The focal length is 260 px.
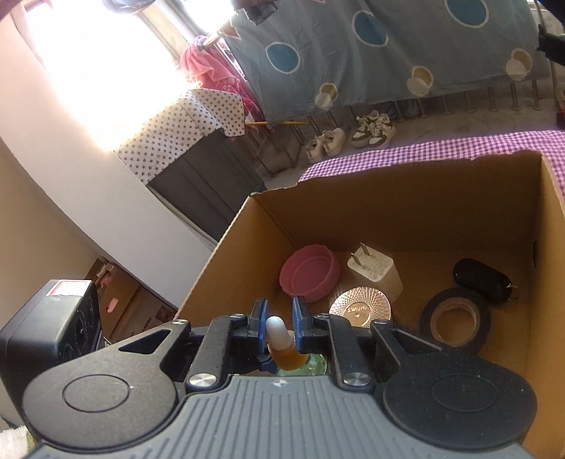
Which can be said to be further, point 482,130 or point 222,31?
point 222,31

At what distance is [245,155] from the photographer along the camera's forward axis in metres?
1.263

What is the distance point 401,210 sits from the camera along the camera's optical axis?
0.215 m

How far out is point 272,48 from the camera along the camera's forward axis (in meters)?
1.187

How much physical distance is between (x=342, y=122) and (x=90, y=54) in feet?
5.568

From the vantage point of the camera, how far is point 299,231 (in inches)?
12.29

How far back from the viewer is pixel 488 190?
0.499ft

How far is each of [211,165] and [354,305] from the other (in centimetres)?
105.5

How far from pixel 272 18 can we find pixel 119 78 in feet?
3.261

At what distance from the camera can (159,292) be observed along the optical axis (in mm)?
896

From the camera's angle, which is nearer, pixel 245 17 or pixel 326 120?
pixel 245 17

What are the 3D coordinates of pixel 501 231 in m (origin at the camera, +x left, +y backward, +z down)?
(-0.191, -0.170, -0.009)

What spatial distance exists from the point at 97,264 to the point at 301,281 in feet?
4.104

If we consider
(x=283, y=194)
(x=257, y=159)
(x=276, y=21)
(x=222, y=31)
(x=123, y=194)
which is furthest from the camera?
(x=257, y=159)

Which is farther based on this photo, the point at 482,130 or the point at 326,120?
the point at 326,120

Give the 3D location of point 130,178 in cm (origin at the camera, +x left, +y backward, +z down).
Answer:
(52.8, -80.6, -22.2)

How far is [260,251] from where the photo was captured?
0.303m

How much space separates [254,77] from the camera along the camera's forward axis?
4.550 feet

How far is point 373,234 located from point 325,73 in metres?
1.310

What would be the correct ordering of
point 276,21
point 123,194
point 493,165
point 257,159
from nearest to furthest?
point 493,165 < point 123,194 < point 276,21 < point 257,159

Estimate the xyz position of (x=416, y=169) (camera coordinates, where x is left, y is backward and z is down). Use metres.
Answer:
(-0.104, -0.178, -0.055)

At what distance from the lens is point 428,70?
91.5 cm

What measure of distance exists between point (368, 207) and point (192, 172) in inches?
38.19
